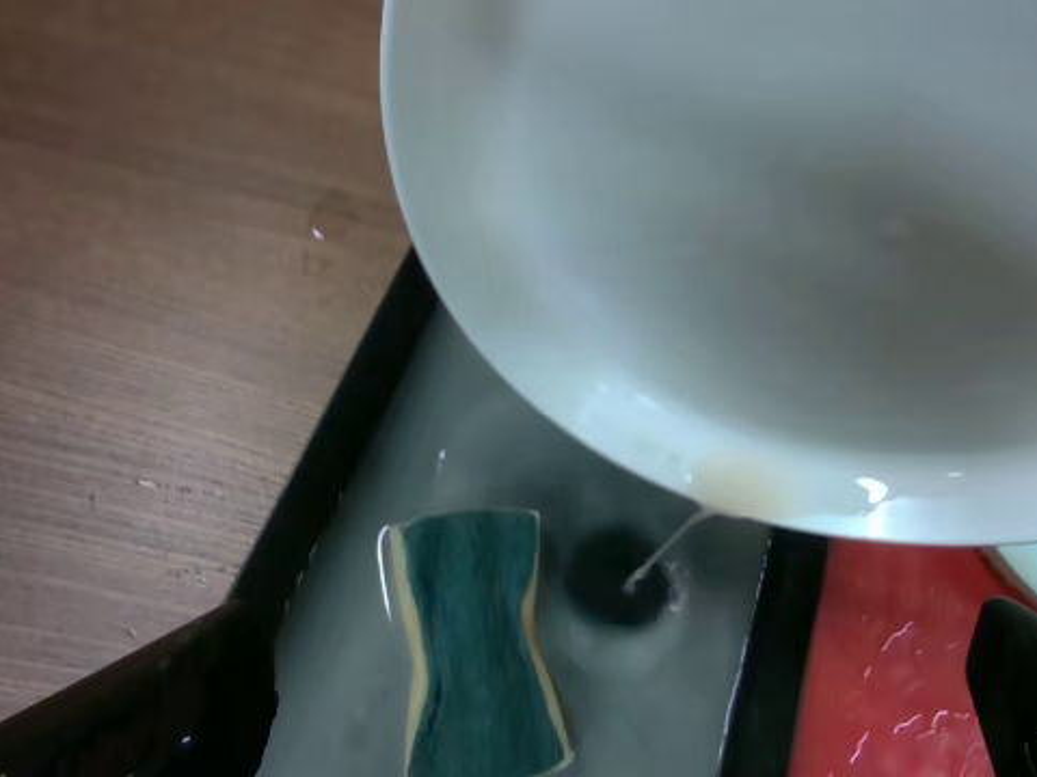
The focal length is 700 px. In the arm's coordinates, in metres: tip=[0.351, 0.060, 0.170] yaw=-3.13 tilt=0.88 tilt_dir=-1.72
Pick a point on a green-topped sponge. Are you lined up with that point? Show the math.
Green-topped sponge: at (487, 732)
Where the gripper would land if lowered vertically: (527, 669)
Offset right in the picture ~ -0.012 m
Offset up in the picture ~ -0.020 m
Picture right, in the arm's axes = (cos(yaw), sin(yaw)) = (cos(-3.13), sin(-3.13)) = (-1.000, -0.012)
Picture up, in the arm's axes = (-sin(yaw), cos(yaw)) = (0.012, -1.000)
Move = offset right * picture right + offset up * picture up = -0.012 * (-1.000, -0.012) + (-0.020) * (0.012, -1.000) = (0.012, 0.020) m
Target = tip + move = (0.351, 0.060) + (0.012, 0.020) = (0.363, 0.080) m
Length of the move = sqrt(0.012**2 + 0.020**2) = 0.023 m
Lined up (within 0.02 m)? 0.023 >= 0.02, so no
